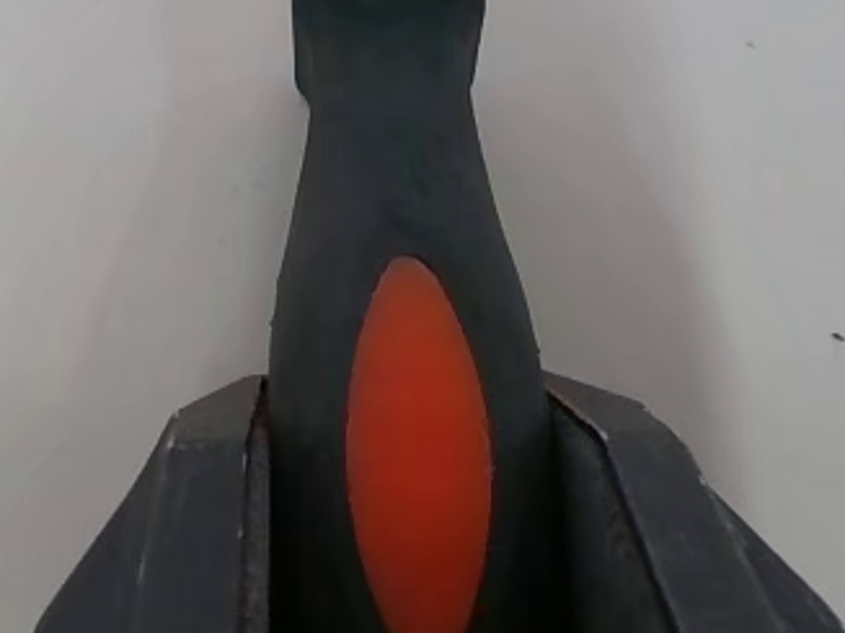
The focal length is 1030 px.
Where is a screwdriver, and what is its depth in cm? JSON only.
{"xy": [412, 437], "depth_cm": 7.6}
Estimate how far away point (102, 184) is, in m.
0.114
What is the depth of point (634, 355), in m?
0.105
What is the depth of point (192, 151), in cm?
11.6
